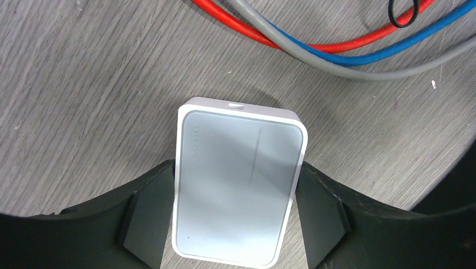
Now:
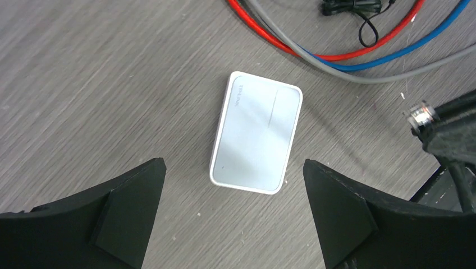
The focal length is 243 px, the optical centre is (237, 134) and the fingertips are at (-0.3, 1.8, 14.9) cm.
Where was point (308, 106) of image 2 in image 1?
[308, 120]
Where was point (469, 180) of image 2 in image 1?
out of view
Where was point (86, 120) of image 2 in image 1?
out of view
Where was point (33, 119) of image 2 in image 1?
out of view
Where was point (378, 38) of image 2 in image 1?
[415, 7]
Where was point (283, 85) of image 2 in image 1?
[270, 120]
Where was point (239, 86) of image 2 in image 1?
[195, 127]
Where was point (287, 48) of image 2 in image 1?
[272, 44]
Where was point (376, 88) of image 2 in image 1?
[399, 82]
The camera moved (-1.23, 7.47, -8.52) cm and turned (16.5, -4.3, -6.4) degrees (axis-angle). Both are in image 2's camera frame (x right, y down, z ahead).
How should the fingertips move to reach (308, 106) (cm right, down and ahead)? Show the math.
Same point in image 1: (308, 120)
Lens distortion: small
With the camera's turn undone = (308, 120) rotated by (-16.5, 4.3, 6.4) degrees = (328, 201)
Shift in y = 201 - 106 = 95 px
Pixels from centre = 201 - 134 = 67 px
Depth = (focal length * move down - pixels from centre * move ahead) / shift = (243 * 7.47 - 67 * (-8.52)) / 95 = (1815.21 - (-570.84)) / 95 = 2386.05 / 95 = 25.1 cm
Right of the camera = (x - centre x) * depth / focal length = (308 - 237) * 25.1 / 243 = 7.3 cm
Down from the camera = (y - centre y) * depth / focal length = (106 - 134) * 25.1 / 243 = -2.9 cm
Offset = (right, down, depth) - fingertips = (7.3, -2.9, 25.1) - (-0.3, 1.8, 14.9) = (7.6, -4.7, 10.2) cm
If I closed now, would that point be between the fingertips? no
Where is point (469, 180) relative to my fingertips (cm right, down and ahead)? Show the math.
Same point in image 1: out of view, so can't triangulate
Depth: about 14.0 cm
Right of the camera = (x - centre x) * depth / focal length = (469 - 237) * 14.0 / 243 = 13.4 cm
Down from the camera = (y - centre y) * depth / focal length = (180 - 134) * 14.0 / 243 = 2.7 cm
Offset = (right, down, depth) - fingertips = (13.4, 2.7, 14.0) - (-0.3, 1.8, 14.9) = (13.7, 0.9, -0.9) cm
If I closed now, would that point be between the fingertips? no
